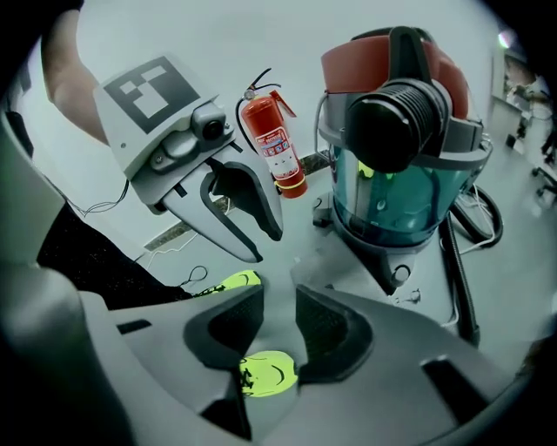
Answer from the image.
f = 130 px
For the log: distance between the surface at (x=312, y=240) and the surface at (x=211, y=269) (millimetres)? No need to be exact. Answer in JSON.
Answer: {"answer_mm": 440}
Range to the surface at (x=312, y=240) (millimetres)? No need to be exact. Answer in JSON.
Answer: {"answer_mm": 433}
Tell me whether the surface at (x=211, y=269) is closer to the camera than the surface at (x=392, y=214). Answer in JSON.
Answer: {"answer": false}
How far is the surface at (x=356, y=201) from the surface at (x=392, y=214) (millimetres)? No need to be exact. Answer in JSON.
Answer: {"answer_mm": 73}
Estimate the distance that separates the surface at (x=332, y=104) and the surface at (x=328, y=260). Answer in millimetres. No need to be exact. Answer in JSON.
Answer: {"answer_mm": 335}
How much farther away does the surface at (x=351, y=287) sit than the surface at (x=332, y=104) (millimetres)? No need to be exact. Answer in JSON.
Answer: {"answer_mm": 124}
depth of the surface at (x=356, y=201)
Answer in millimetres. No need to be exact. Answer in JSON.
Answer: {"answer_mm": 234}
